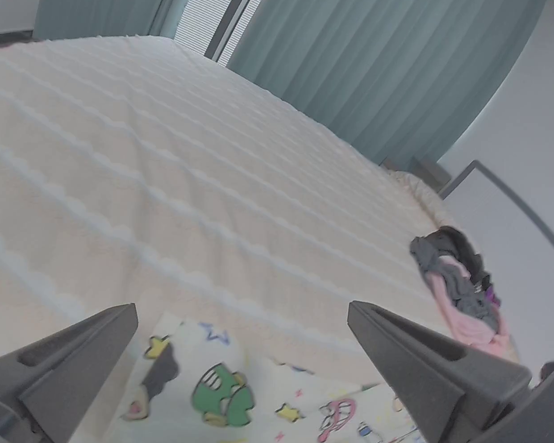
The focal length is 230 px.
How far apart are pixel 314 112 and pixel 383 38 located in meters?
0.656

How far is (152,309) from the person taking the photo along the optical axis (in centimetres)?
16.5

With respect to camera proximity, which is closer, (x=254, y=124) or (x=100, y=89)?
(x=100, y=89)

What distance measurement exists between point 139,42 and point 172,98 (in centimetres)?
51.8

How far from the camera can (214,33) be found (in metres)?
1.166

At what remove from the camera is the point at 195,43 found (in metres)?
1.203

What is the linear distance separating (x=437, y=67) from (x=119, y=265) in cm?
190.0

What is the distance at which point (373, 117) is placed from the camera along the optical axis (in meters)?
1.437

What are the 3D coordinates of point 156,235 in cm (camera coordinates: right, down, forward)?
(-11.8, 1.6, 20.9)

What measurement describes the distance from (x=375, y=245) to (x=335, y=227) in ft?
0.424

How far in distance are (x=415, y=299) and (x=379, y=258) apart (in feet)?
0.408

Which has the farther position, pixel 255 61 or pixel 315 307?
pixel 255 61

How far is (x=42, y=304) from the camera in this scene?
0.356 ft

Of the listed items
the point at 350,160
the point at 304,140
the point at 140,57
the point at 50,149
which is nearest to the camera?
the point at 50,149

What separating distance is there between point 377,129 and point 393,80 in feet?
1.134

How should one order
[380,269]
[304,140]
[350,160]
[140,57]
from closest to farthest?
1. [380,269]
2. [140,57]
3. [304,140]
4. [350,160]

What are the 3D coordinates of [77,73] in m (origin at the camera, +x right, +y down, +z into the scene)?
(-0.379, -0.283, 0.287)

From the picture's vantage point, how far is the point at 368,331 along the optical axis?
0.085 meters

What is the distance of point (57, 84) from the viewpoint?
23.7 centimetres

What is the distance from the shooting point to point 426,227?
36.53 inches

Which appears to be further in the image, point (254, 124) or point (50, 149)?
point (254, 124)

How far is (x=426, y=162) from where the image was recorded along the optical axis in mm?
1651

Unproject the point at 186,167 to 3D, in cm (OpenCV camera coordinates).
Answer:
(-12.8, -7.6, 30.4)
